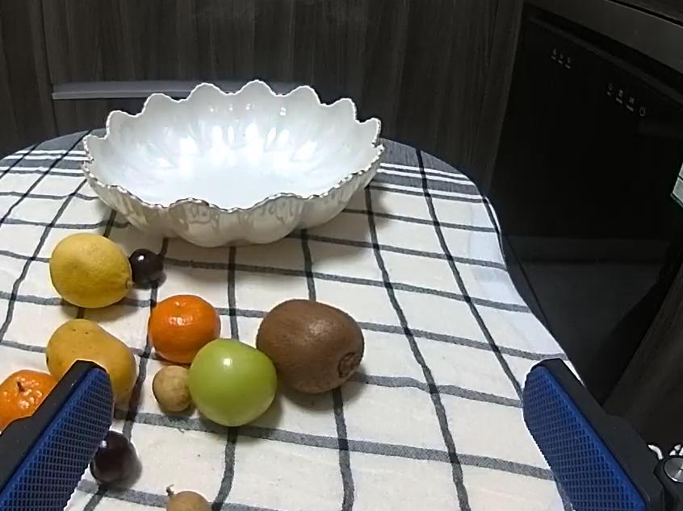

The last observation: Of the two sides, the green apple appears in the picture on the left.
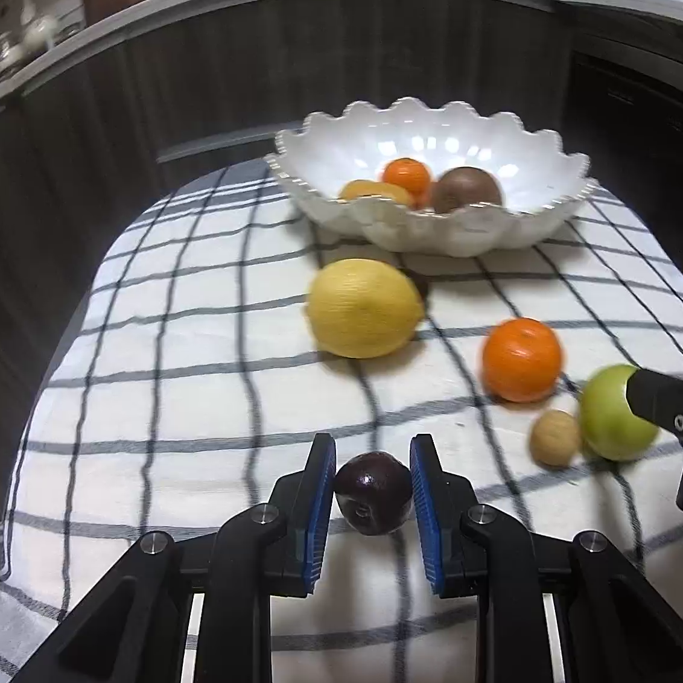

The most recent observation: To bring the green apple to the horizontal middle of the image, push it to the left.
